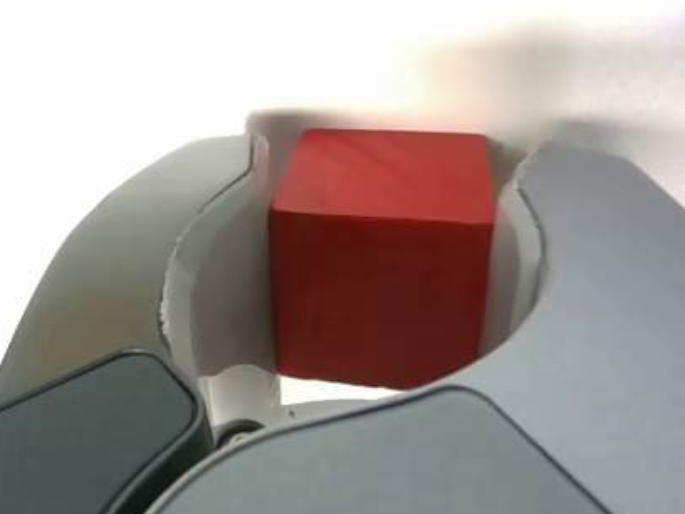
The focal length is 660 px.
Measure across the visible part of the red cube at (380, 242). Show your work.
Physical size ≈ 5.4 cm
Edges: (376, 384), (385, 129)
Apparent size = √((385 − 376)² + (384 − 129)²) = 255 px
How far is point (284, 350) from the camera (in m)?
0.128
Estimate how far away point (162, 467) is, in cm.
6.4
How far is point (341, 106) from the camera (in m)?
0.148
